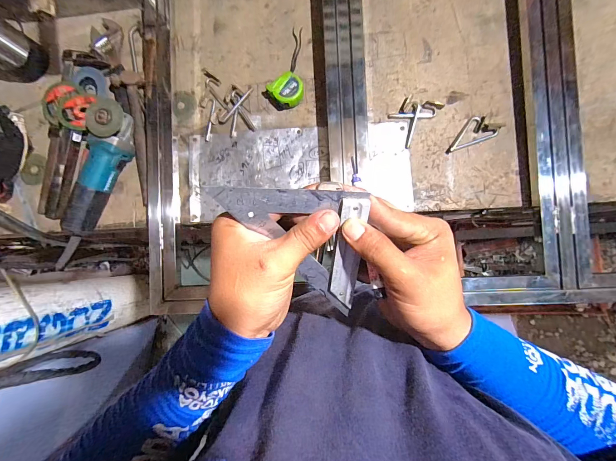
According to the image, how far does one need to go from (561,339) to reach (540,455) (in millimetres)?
1641

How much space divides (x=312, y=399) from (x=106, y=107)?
635mm

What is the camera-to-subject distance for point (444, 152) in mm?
618

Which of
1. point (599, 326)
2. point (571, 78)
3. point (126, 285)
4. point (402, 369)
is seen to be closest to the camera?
point (402, 369)

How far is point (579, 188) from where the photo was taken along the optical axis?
556mm

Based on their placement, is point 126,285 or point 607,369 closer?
point 126,285

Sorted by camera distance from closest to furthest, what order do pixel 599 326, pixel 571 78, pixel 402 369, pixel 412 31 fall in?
1. pixel 402 369
2. pixel 571 78
3. pixel 412 31
4. pixel 599 326

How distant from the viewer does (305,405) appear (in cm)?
21.8

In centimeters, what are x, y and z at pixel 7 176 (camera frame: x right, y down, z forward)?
(-66.3, -11.8, 66.3)

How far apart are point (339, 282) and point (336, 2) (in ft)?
1.933

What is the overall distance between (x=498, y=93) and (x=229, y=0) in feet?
1.992

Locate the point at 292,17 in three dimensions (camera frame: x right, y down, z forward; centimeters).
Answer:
(-3.4, -46.3, 65.3)

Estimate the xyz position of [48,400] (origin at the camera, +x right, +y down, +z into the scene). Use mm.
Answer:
(-835, 550, 969)

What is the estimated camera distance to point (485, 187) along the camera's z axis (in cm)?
60.9

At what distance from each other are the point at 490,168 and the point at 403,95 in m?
0.230

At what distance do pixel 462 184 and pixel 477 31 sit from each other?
12.35 inches

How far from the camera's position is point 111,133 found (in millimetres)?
587

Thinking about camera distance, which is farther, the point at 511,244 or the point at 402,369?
the point at 511,244

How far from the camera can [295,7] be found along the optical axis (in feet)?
2.139

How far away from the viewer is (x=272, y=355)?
29.8 centimetres

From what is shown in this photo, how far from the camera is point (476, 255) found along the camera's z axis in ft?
4.304

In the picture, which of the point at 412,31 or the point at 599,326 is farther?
the point at 599,326

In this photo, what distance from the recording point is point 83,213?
0.609 metres
